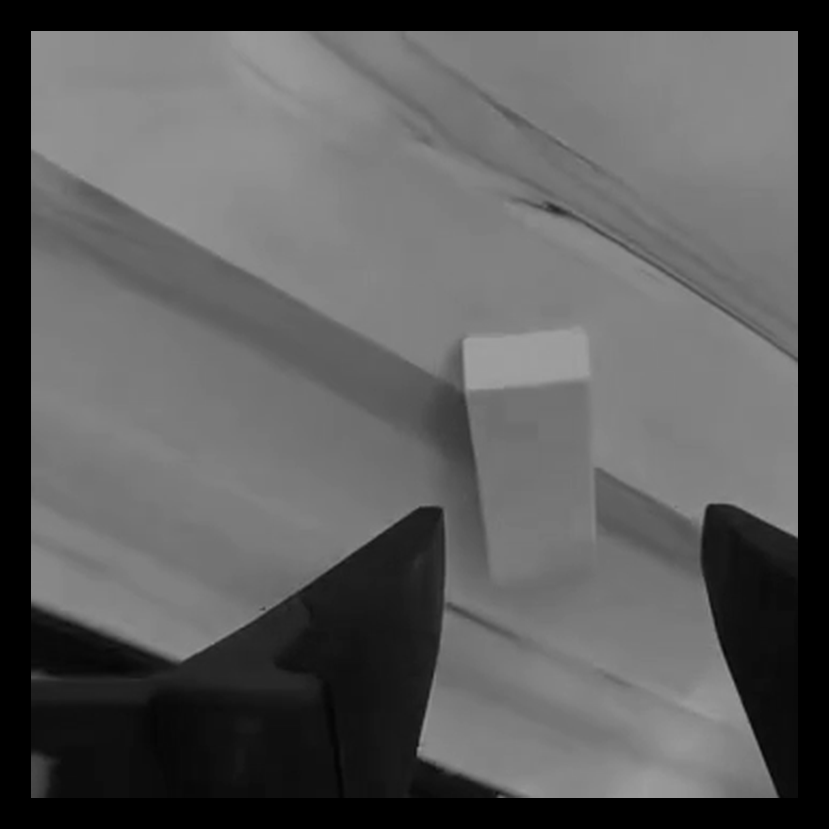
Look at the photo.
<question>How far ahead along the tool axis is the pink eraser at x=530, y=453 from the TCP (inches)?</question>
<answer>0.5</answer>
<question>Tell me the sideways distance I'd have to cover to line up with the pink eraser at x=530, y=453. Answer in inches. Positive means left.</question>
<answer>+0.3</answer>
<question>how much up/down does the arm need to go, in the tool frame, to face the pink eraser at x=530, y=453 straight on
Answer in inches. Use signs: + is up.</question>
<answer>+0.3</answer>
